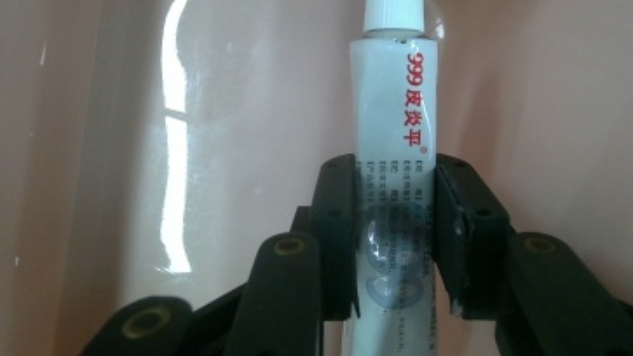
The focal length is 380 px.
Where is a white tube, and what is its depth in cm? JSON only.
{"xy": [394, 84], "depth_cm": 8.8}
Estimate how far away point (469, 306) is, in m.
0.08
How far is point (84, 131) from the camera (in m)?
0.15
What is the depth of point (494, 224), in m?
0.07
